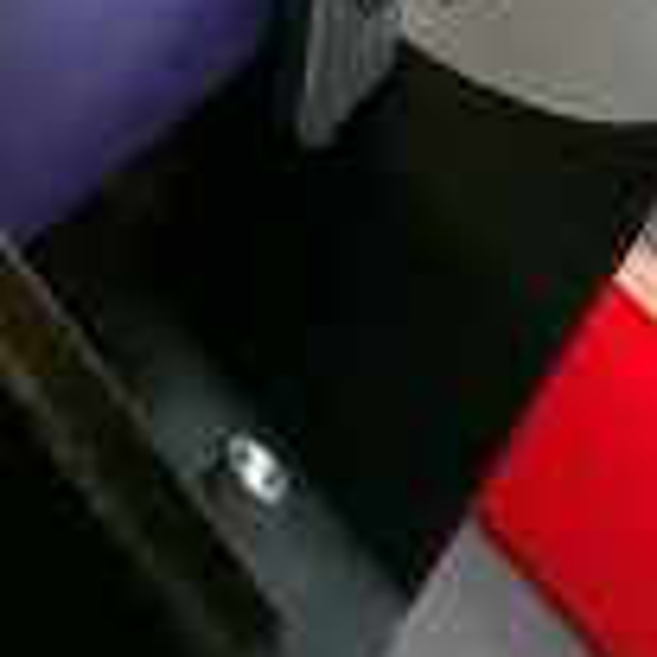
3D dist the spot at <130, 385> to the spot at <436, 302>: 4.6 centimeters
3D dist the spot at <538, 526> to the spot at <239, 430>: 9.3 centimeters
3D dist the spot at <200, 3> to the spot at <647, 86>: 49.2 centimeters
